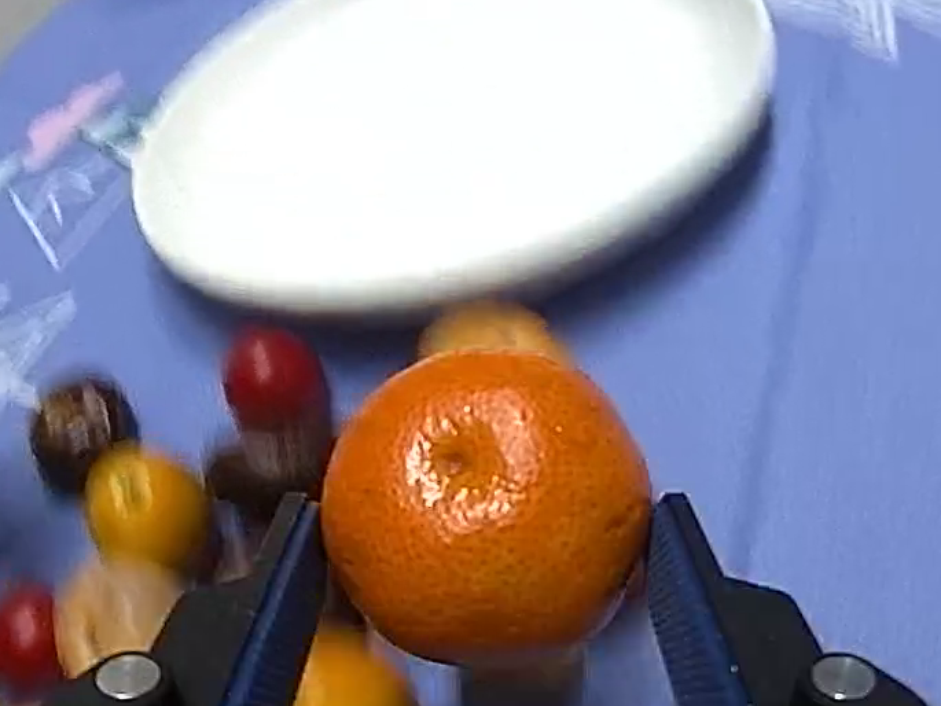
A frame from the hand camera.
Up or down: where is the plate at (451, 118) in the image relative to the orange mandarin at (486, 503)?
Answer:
up
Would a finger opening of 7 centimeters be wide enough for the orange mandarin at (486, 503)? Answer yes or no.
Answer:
Yes.
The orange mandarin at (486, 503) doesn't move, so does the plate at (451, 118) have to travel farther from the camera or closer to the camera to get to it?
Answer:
closer
